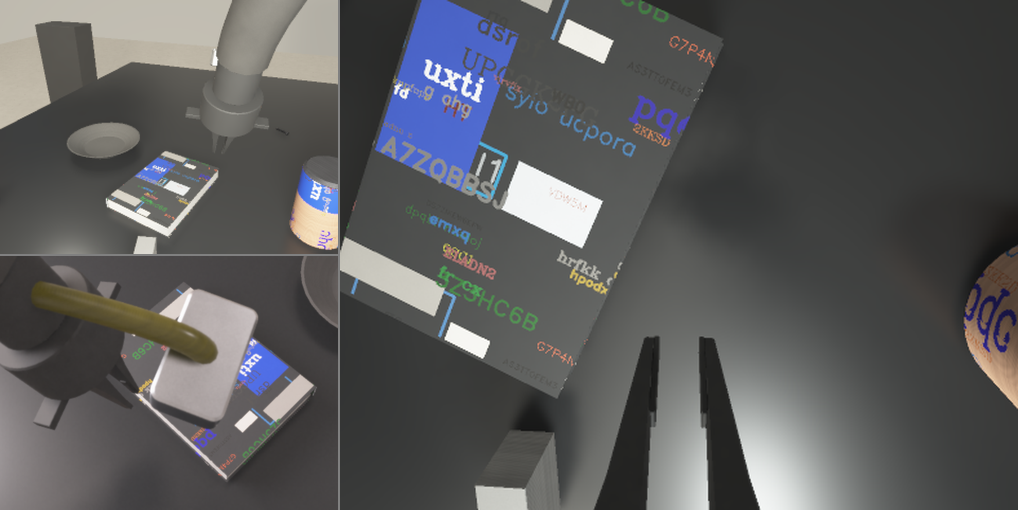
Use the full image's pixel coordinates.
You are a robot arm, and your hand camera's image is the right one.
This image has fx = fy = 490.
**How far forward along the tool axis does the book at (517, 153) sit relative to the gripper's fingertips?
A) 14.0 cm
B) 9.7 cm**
B

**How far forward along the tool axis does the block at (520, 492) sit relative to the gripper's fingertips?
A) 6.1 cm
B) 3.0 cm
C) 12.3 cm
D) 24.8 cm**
B

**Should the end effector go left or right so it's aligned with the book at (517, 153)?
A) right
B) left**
B

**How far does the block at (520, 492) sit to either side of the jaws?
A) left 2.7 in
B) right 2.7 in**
A

